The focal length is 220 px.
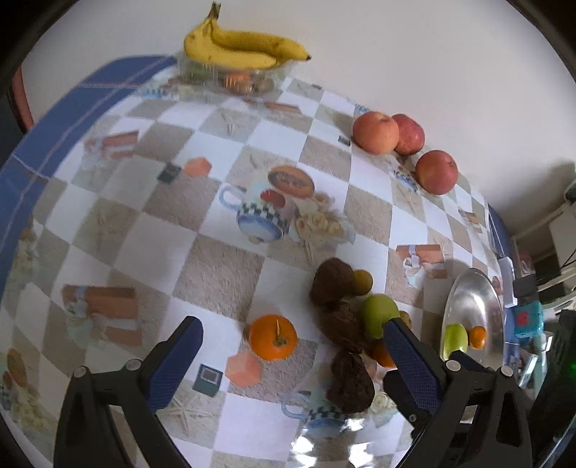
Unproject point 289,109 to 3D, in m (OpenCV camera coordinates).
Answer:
(-0.003, -0.221, 0.290)

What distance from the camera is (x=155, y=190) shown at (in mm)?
188

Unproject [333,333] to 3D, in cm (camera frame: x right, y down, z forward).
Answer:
(3.4, 6.5, 16.9)

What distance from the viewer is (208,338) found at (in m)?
0.16

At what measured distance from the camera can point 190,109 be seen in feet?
0.77

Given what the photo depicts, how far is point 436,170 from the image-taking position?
28.0cm

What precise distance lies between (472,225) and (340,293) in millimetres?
391

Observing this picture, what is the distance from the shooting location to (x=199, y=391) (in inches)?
5.55

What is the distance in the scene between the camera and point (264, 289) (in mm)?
189

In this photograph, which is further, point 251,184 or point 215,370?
point 251,184

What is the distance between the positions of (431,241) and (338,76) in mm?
346

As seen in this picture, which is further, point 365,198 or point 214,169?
point 365,198

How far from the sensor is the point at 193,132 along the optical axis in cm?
22.2

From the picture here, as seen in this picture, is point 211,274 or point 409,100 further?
point 409,100

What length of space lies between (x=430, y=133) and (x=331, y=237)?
384 millimetres

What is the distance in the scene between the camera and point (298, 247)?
0.698ft

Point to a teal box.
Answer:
(527, 319)

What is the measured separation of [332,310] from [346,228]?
100 mm
